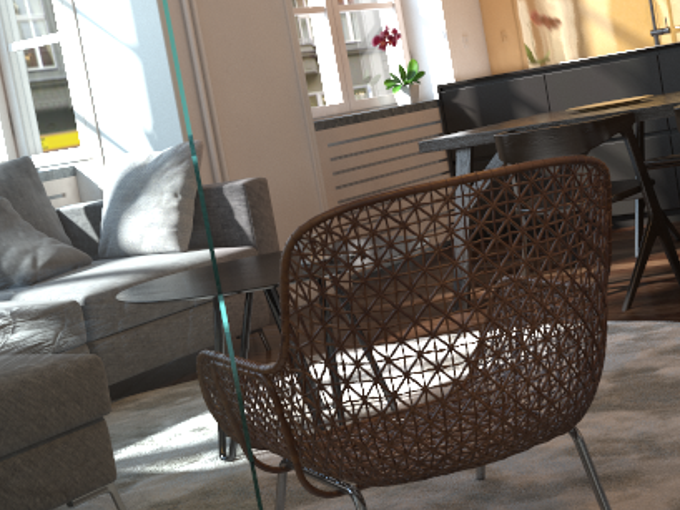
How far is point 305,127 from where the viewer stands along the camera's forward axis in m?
6.91

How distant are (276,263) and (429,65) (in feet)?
14.2

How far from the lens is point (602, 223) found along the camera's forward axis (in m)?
2.69

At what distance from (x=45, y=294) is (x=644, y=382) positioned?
232cm

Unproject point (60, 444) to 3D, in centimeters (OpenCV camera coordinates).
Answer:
(-36, 24, 192)

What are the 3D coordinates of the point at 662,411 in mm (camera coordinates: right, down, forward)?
(783, 380, 3533)

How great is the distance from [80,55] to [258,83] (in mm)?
4884

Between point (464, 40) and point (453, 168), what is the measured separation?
808 mm

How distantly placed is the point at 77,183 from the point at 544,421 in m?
1.31

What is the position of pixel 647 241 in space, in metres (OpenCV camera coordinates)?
(1.09, -0.05, 5.17)

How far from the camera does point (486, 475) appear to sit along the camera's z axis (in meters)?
3.24

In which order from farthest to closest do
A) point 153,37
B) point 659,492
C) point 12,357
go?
point 659,492
point 12,357
point 153,37

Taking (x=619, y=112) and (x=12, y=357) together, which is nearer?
(x=12, y=357)

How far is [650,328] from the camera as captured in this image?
4.61 m

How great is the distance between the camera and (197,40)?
6.31 meters

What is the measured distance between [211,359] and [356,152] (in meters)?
5.52

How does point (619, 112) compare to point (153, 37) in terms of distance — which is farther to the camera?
point (619, 112)

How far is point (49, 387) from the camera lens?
192cm

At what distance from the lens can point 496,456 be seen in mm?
2602

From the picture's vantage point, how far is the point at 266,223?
5640mm

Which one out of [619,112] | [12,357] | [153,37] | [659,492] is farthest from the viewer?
[619,112]

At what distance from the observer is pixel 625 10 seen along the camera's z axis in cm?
799
